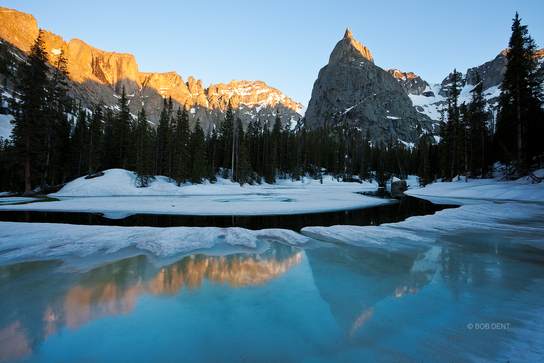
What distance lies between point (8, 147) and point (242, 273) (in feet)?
97.4

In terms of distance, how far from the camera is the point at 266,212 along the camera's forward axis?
15273 mm

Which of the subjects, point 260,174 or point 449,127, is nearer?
point 449,127

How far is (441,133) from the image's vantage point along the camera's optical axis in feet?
132

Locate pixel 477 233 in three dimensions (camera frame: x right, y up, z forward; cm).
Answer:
(870, -222, 911)

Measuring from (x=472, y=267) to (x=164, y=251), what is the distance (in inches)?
341

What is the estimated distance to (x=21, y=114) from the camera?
21656 mm

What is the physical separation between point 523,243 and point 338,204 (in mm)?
11848

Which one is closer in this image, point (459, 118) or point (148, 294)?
point (148, 294)

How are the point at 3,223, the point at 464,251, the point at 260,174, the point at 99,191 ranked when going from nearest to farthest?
the point at 464,251
the point at 3,223
the point at 99,191
the point at 260,174

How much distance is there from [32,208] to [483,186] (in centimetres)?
4176

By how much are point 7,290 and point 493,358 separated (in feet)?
26.9

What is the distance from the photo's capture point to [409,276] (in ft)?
16.6

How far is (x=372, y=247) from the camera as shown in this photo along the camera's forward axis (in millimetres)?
7547

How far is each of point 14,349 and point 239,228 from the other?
695 centimetres

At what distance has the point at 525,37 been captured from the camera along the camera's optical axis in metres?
24.7

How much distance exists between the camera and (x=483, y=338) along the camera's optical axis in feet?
9.65

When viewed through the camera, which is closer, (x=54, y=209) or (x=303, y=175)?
(x=54, y=209)

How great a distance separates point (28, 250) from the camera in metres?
6.59

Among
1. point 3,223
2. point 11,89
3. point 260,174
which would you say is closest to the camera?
point 3,223

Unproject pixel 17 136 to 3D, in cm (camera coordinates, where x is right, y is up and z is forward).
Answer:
(-2577, 451, 2180)

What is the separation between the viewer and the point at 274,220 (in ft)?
42.2

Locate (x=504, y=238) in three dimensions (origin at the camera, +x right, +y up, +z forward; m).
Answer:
(8.94, -2.21, 8.27)
